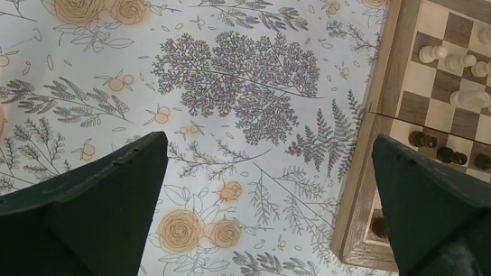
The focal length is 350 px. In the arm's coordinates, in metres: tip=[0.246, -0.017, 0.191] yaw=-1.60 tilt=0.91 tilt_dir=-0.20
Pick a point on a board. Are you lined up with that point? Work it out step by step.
Board: at (431, 13)
Where the gripper would land, going straight down: (224, 120)
Offset right in the image ~ 0.199 m
Offset up in the image ~ 0.108 m
Image right, in the arm's axes = (cos(yaw), sin(yaw)) = (cos(-1.60), sin(-1.60)) = (-0.029, -1.000)
Image up, in the arm's axes = (-sin(yaw), cos(yaw)) = (1.000, -0.029)
Move = offset right * image right + offset up * image up = 0.199 * (-0.029, -1.000) + 0.108 * (1.000, -0.029) = (0.102, -0.202) m
New position = tip + move = (0.246, -0.017) + (0.102, -0.202) = (0.348, -0.219) m
Length of the move = sqrt(0.102**2 + (-0.202)**2) = 0.226 m
Lined up (within 0.02 m)? 0.226 >= 0.02, so no
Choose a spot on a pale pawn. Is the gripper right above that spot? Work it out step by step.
Pale pawn: at (430, 54)
Where the gripper would land, going straight down: (224, 120)
Offset right in the image ~ 0.192 m
Offset up in the image ~ 0.066 m
Image right, in the arm's axes = (cos(yaw), sin(yaw)) = (cos(-1.60), sin(-1.60)) = (-0.029, -1.000)
Image up, in the arm's axes = (-sin(yaw), cos(yaw)) = (1.000, -0.029)
Move = offset right * image right + offset up * image up = 0.192 * (-0.029, -1.000) + 0.066 * (1.000, -0.029) = (0.060, -0.194) m
New position = tip + move = (0.246, -0.017) + (0.060, -0.194) = (0.306, -0.211) m
Length of the move = sqrt(0.060**2 + (-0.194)**2) = 0.203 m
Lined up (within 0.02 m)? 0.203 >= 0.02, so no
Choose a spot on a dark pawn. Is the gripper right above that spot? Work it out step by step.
Dark pawn: at (418, 138)
Where the gripper would land, going straight down: (224, 120)
Offset right in the image ~ 0.182 m
Offset up in the image ~ -0.015 m
Image right, in the arm's axes = (cos(yaw), sin(yaw)) = (cos(-1.60), sin(-1.60)) = (-0.029, -1.000)
Image up, in the arm's axes = (-sin(yaw), cos(yaw)) = (1.000, -0.029)
Move = offset right * image right + offset up * image up = 0.182 * (-0.029, -1.000) + (-0.015) * (1.000, -0.029) = (-0.020, -0.182) m
New position = tip + move = (0.246, -0.017) + (-0.020, -0.182) = (0.226, -0.199) m
Length of the move = sqrt((-0.020)**2 + (-0.182)**2) = 0.183 m
Lined up (within 0.02 m)? 0.183 >= 0.02, so no
